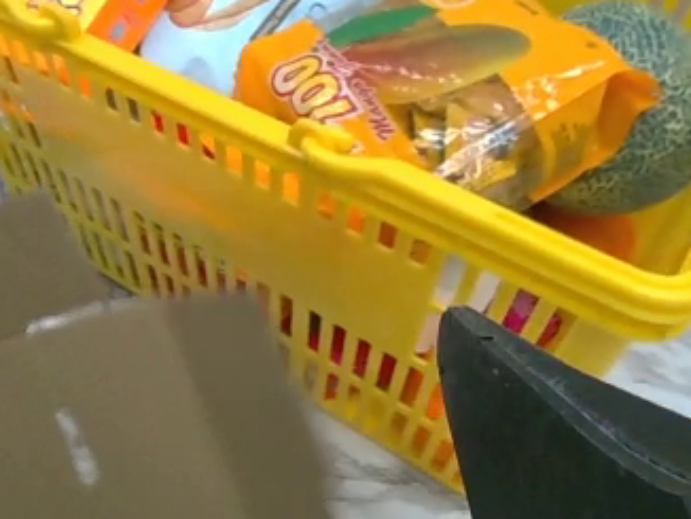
1. depth of the spot at [51, 151]
47.8 cm
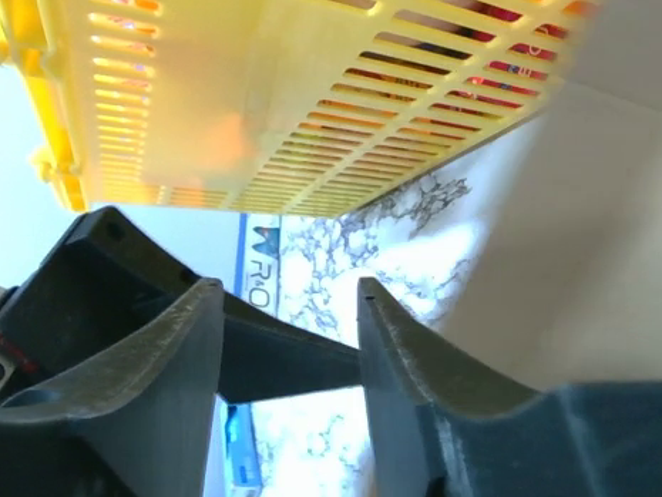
2. depth of the spot at [184, 328]
11.2 cm
